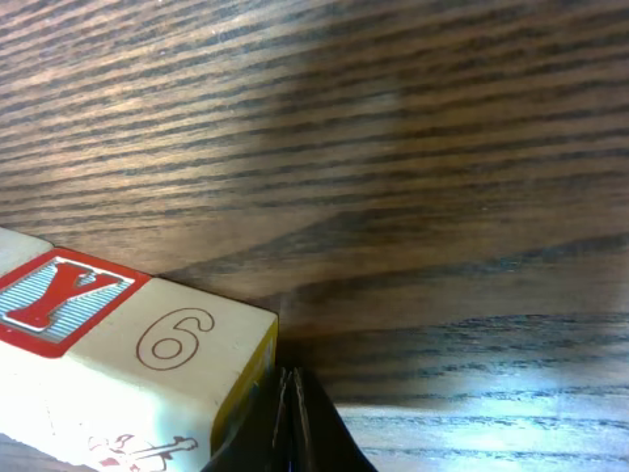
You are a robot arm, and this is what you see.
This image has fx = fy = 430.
1. How far away from the viewer does the spot at pixel (364, 430) sit?
around 9.9 cm
2. How much distance separates the camera from the spot at pixel (509, 142)?
around 6.5 cm
3. What depth does the camera see the spot at pixel (437, 257) at?
around 7.6 cm
4. Can you tell me whether the spot at pixel (262, 100) or the spot at pixel (228, 293) is closer to the camera?
the spot at pixel (262, 100)
5. Estimate depth: the spot at pixel (528, 366).
around 8.0 cm
6. How far does the spot at pixel (528, 366) sit from the spot at pixel (228, 293)?
around 6.1 cm
